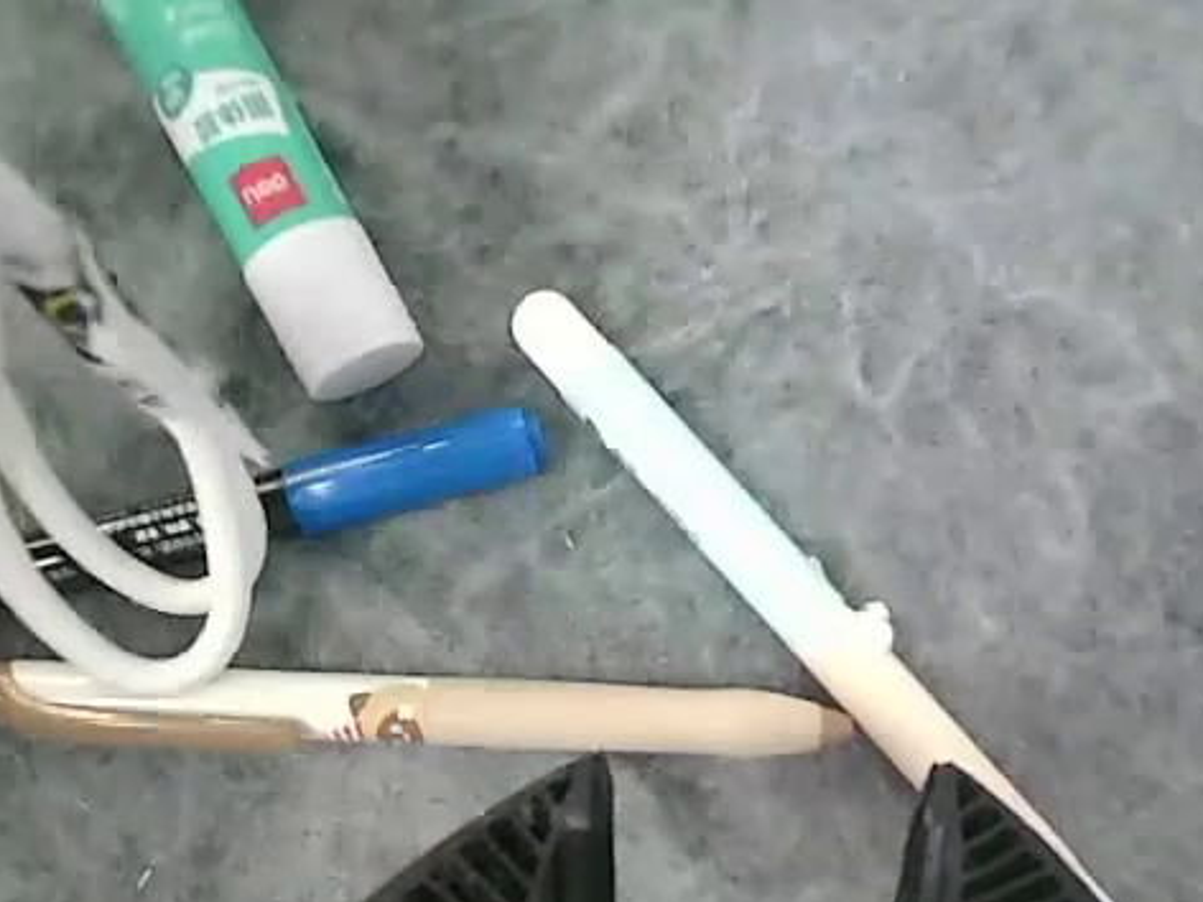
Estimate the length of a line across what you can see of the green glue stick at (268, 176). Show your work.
Actual size ≈ 2.0 cm
Endpoints: (210, 208), (320, 149)
Size in the image = √((320 − 210)² + (208 − 149)²) = 125 px
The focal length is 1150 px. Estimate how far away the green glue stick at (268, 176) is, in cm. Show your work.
Distance = focal length × actual size / size in the image = 1150 × 2.0 / 125 = 18.4 cm
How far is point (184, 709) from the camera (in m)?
0.181
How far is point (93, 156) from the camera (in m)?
0.201
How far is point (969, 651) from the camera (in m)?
0.194
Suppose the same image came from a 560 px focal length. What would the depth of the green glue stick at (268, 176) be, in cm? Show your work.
Distance = focal length × actual size / size in the image = 560 × 2.0 / 125 = 9.0 cm
